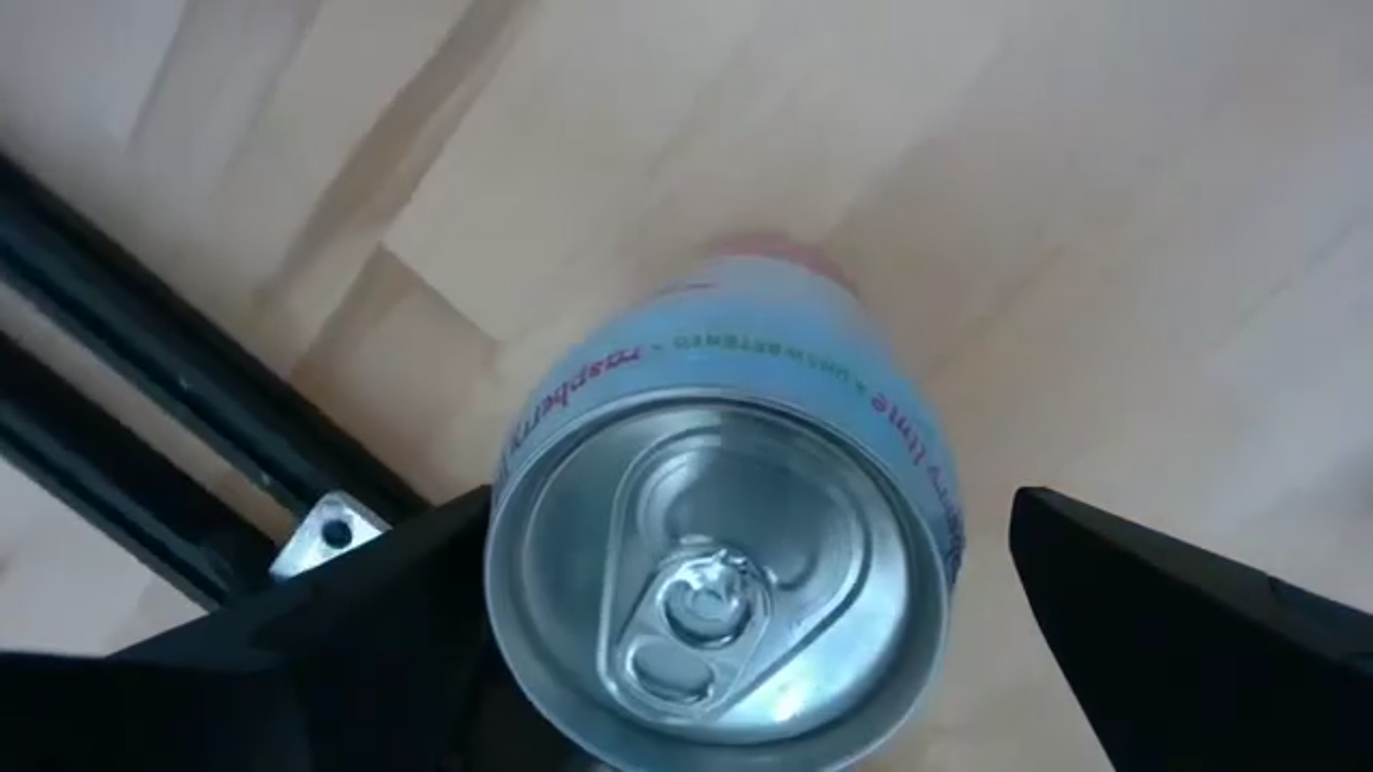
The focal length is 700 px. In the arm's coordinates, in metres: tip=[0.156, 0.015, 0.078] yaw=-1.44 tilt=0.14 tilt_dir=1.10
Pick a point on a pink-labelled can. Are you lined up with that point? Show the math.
Pink-labelled can: pixel (719, 569)
Going straight down, the gripper lands at: (757, 514)
Offset right in the image ≈ -0.004 m
Offset up in the image ≈ 0.006 m, ignoring height (the point only appears below the landing spot because of the viewpoint)
Image right, in the arm's axes = (cos(yaw), sin(yaw)) = (cos(-1.44), sin(-1.44)) = (0.130, -0.991)
Image up, in the arm's axes = (-sin(yaw), cos(yaw)) = (0.991, 0.130)
Move = offset right × image right + offset up × image up = -0.004 × (0.130, -0.991) + 0.006 × (0.991, 0.130) = (0.005, 0.005) m
New position = tip + move = (0.156, 0.015) + (0.005, 0.005) = (0.161, 0.020) m
Distance to move = √(0.005² + 0.005²) = 0.007 m
Lined up (within 0.02 m)? 0.007 < 0.02, so yes
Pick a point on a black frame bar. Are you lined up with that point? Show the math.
Black frame bar: pixel (149, 367)
Going straight down, the gripper lands at: (757, 514)
Offset right in the image ≈ -0.177 m
Offset up in the image ≈ 0.003 m
Image right, in the arm's axes = (cos(yaw), sin(yaw)) = (cos(-1.44), sin(-1.44)) = (0.130, -0.991)
Image up, in the arm's axes = (-sin(yaw), cos(yaw)) = (0.991, 0.130)
Move = offset right × image right + offset up × image up = -0.177 × (0.130, -0.991) + 0.003 × (0.991, 0.130) = (-0.020, 0.176) m
New position = tip + move = (0.156, 0.015) + (-0.020, 0.176) = (0.136, 0.191) m
Distance to move = √((-0.020)² + 0.176²) = 0.177 m
Lined up (within 0.02 m)? 0.177 ≥ 0.02, so no
